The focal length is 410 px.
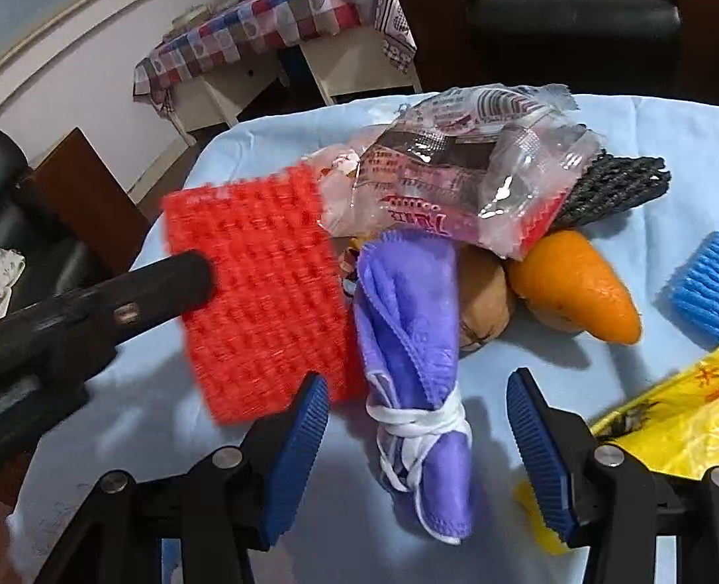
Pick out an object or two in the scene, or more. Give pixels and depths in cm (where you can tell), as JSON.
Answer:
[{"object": "orange fruit", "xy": [582, 291], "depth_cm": 11.6}, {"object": "crinkled clear wrapper", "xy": [477, 185]}, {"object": "black foam net", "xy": [622, 188]}, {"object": "purple cloth", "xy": [416, 349], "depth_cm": 11.5}, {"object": "yellow bag", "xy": [708, 416], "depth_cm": 7.9}]

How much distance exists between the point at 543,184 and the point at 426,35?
1071 millimetres

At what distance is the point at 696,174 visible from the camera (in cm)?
14.9

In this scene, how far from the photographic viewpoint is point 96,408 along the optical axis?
0.716 ft

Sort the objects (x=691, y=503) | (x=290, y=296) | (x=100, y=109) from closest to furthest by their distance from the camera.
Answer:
(x=691, y=503) → (x=290, y=296) → (x=100, y=109)

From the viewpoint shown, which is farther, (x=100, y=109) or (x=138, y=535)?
(x=100, y=109)

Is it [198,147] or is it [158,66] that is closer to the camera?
[158,66]

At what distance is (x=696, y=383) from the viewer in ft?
0.29

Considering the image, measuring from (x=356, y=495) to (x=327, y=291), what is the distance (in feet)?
0.25

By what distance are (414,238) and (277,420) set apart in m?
0.07

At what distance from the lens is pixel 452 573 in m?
0.11

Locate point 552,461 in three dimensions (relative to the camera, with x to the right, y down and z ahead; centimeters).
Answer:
(3.9, 3.6, 7.3)

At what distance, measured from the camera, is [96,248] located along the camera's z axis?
85.6 centimetres

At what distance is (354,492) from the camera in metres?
0.14

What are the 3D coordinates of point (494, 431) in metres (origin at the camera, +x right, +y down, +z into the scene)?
(0.046, 0.050, 0.132)

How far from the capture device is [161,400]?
0.664 feet

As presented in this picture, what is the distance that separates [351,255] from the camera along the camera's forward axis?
0.15m

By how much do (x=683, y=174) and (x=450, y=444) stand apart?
0.580 ft
